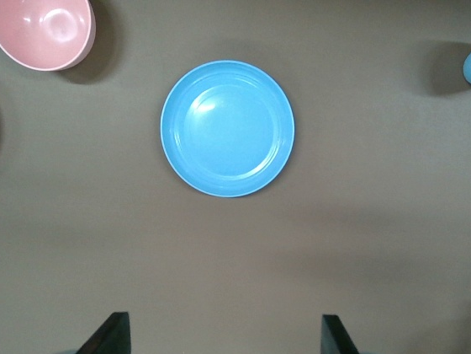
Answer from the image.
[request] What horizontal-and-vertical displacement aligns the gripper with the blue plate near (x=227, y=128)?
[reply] 2.1 cm to the left / 13.5 cm up
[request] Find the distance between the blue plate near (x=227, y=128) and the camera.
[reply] 49.8 cm
